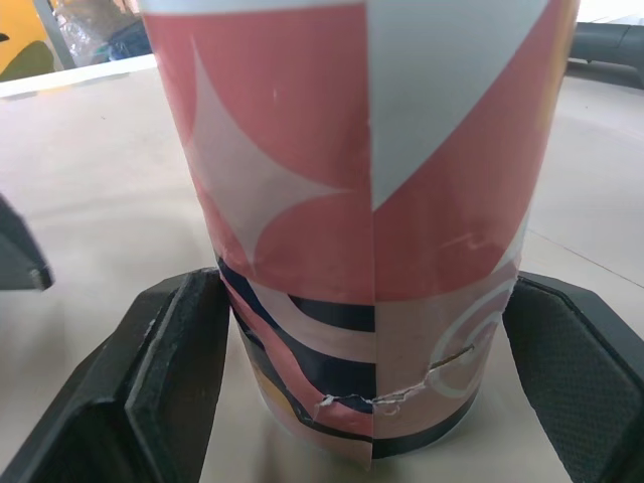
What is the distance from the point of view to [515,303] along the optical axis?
0.277ft

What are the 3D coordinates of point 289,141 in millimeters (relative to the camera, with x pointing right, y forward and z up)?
(-4, 52, 13)

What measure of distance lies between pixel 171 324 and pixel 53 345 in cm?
9.4

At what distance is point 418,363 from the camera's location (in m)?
0.069

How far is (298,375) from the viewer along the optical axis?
7.4 cm

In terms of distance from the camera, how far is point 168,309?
0.069m

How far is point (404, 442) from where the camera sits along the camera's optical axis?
8.4cm

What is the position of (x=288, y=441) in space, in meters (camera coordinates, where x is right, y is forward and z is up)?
(-0.008, 0.095, -0.047)

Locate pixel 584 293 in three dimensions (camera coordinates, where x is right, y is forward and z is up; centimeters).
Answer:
(4.9, 7.4, -0.9)

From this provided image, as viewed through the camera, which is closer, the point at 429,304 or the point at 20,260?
the point at 429,304

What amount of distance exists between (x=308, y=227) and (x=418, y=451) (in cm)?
6.3

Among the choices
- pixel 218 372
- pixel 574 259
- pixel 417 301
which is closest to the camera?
pixel 417 301

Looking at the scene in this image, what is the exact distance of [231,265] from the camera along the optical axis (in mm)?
69

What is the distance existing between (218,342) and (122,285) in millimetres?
88

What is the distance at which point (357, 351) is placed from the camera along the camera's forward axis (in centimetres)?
6.6

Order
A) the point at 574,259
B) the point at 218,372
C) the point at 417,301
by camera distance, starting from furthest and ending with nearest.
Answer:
the point at 574,259
the point at 218,372
the point at 417,301

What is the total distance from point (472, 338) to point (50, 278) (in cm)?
9.1

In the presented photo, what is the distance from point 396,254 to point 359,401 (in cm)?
3.3

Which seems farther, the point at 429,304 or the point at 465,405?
the point at 465,405

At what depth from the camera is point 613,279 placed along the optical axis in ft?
0.413

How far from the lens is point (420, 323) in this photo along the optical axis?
63mm

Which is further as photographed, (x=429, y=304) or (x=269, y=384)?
(x=269, y=384)

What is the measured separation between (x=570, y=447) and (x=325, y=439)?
46mm
